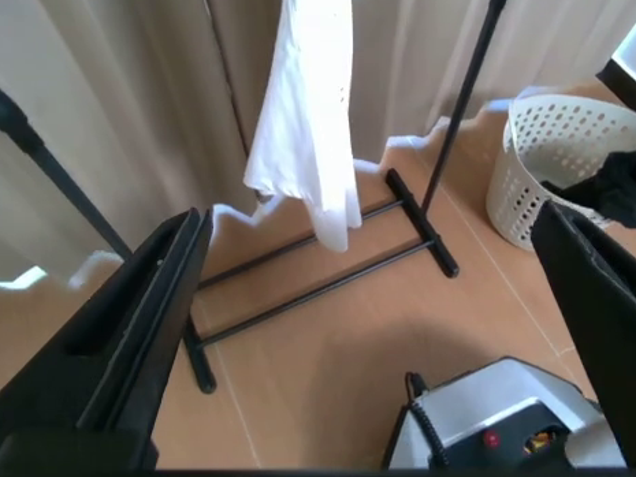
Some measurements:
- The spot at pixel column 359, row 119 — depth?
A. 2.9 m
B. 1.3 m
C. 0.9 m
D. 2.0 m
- B.
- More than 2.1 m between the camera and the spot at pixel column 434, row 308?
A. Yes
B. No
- B.
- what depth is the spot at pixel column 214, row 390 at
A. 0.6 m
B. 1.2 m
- B.
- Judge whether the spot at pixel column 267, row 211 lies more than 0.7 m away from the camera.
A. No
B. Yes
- B.
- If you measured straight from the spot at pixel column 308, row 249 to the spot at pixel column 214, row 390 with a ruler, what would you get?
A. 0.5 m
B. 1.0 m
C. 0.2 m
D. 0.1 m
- A.
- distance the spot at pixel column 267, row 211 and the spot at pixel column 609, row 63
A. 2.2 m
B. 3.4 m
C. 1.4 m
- C.
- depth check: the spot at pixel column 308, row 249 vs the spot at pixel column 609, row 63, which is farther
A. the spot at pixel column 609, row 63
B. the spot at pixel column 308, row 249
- A.
